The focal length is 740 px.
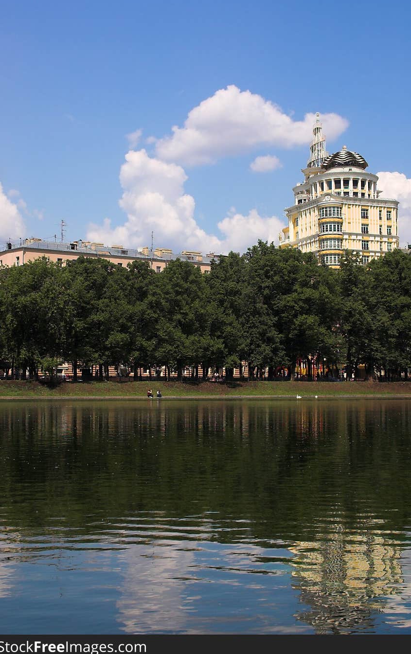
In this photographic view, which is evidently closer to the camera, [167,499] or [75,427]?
[167,499]

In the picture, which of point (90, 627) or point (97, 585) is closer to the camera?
point (90, 627)

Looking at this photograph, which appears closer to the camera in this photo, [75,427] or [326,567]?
[326,567]

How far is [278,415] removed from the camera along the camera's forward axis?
219ft

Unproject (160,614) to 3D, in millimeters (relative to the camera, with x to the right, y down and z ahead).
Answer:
(-713, 4595, 11764)

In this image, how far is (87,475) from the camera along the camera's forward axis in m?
26.4

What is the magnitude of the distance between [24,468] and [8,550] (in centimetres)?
1264

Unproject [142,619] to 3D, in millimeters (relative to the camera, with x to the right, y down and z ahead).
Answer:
(-988, 4606, 11616)

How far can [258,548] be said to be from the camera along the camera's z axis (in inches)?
626

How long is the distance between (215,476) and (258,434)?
61.0ft

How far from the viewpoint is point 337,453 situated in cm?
3402

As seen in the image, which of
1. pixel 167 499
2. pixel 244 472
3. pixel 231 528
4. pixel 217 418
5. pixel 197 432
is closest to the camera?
pixel 231 528

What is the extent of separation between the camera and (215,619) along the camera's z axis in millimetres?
11561

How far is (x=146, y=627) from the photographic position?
444 inches

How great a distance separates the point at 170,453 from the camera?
3349 centimetres

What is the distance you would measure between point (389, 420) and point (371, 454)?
25283mm

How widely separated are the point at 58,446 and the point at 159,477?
38.3ft

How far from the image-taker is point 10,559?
15171mm

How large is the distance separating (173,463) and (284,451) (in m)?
6.83

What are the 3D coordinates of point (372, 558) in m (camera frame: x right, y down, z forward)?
(3.43, 4.75, 15.14)

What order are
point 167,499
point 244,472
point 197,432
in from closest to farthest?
point 167,499, point 244,472, point 197,432

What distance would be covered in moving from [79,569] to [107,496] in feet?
26.2

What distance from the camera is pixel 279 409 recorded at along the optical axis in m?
78.8
